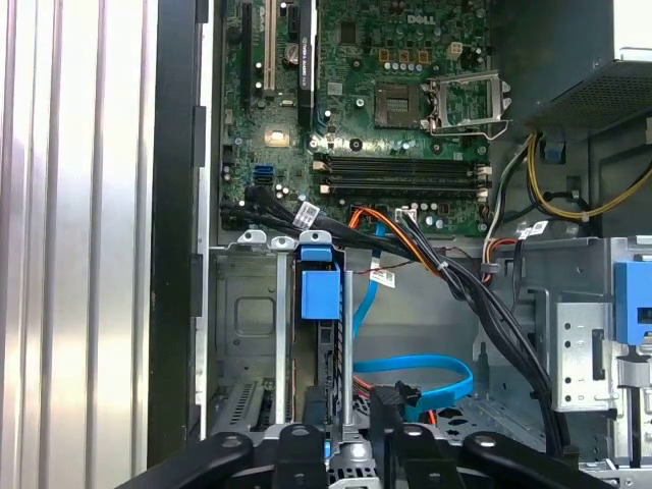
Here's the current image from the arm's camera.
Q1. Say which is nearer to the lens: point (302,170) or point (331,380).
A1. point (331,380)

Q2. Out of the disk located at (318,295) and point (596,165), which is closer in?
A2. the disk located at (318,295)

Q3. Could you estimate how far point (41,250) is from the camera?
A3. ~359 millimetres

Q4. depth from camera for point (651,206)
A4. ~314 millimetres

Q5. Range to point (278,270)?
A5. ~222 millimetres

